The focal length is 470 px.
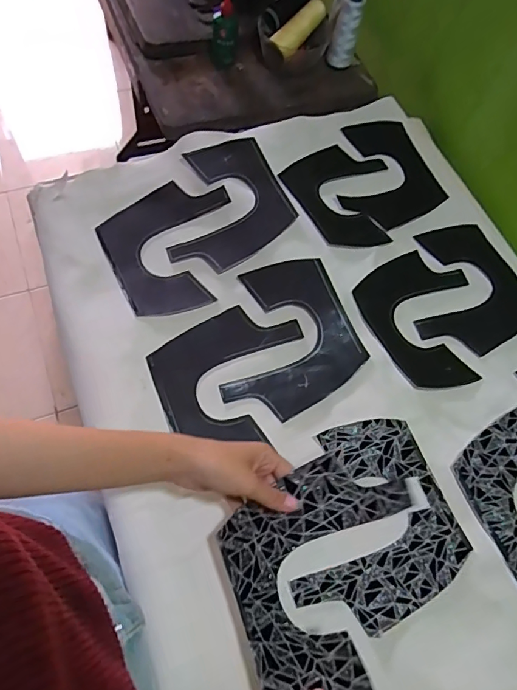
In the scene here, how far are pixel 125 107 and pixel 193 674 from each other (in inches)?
74.10

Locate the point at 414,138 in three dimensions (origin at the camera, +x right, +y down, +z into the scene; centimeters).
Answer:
(24.1, -32.0, 73.0)

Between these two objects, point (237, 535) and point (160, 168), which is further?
point (160, 168)

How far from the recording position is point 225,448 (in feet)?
1.376

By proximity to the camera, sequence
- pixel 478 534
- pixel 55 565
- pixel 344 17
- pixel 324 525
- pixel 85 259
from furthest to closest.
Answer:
pixel 344 17 > pixel 85 259 > pixel 478 534 > pixel 324 525 > pixel 55 565

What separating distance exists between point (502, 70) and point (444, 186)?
0.162 meters

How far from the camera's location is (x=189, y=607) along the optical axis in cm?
46.3

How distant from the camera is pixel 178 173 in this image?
0.651 metres

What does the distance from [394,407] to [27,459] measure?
0.373 m

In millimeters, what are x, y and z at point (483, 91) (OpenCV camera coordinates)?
(323, -365, 680)

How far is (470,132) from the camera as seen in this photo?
28.51 inches

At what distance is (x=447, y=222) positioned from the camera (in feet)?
2.221

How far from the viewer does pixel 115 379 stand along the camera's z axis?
1.727ft

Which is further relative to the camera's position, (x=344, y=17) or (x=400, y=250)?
(x=344, y=17)

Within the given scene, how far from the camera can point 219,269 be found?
0.605m

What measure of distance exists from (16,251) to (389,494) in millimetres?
1462

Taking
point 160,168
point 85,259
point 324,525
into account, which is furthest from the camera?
point 160,168

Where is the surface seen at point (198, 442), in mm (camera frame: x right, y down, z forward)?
(-53, 85, 412)

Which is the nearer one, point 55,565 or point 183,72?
point 55,565

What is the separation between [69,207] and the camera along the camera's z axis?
632 millimetres

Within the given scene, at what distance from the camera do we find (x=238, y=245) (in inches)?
24.04

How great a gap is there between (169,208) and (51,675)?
554 mm

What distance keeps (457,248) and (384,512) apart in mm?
411
